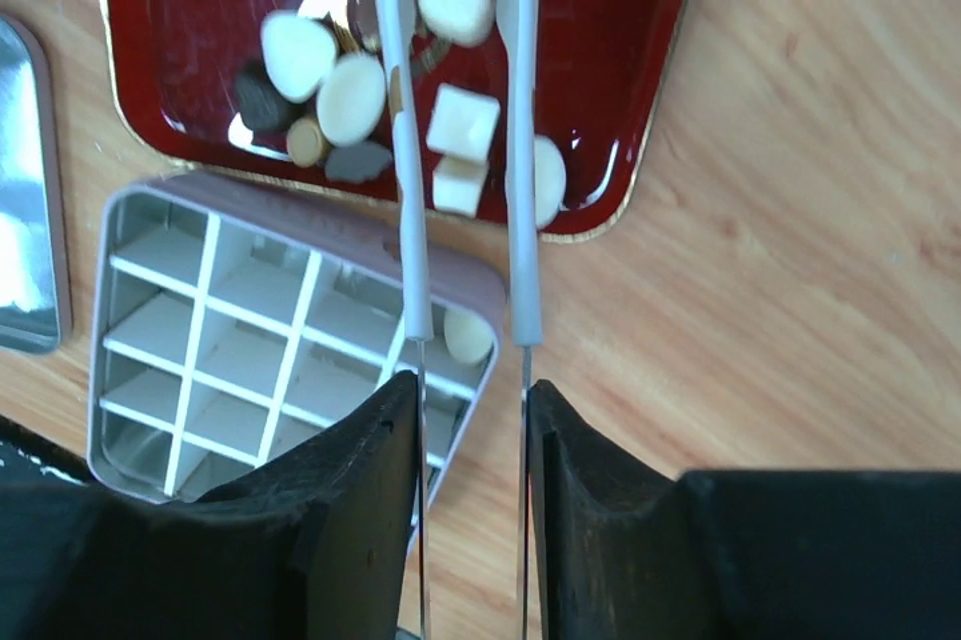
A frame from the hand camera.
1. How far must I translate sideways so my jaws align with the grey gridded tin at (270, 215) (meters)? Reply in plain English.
It's 0.095 m to the left.
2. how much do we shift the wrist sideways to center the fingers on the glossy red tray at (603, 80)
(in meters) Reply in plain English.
Probably 0.054 m to the right.
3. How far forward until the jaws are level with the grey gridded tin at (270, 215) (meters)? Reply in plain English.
The grey gridded tin at (270, 215): 0.116 m.
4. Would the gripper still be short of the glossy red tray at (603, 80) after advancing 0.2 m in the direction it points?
No.
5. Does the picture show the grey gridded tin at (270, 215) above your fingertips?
Yes.
